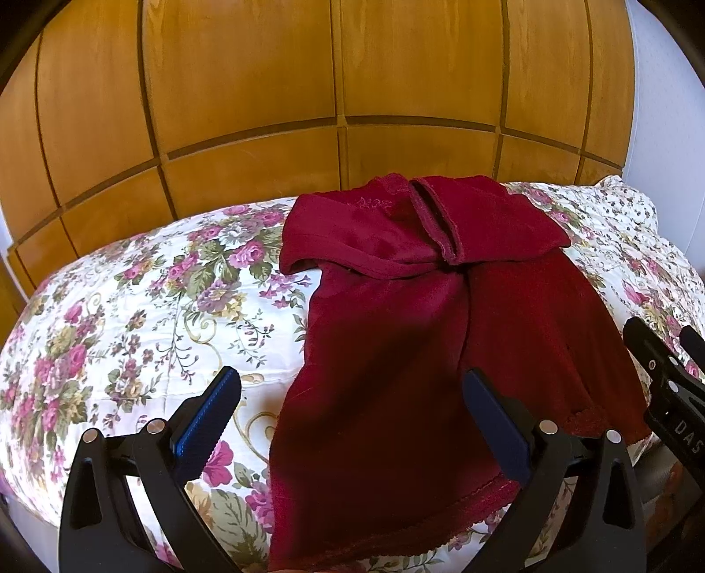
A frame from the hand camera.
The estimated depth of the surface at (159, 410) from the camera is eighteen centimetres.
In terms of distance to the camera, between the surface at (412, 243) and the surface at (142, 145) the larger belongs to the surface at (142, 145).
In this image, the depth of the surface at (338, 519) is roughly eleven centimetres.
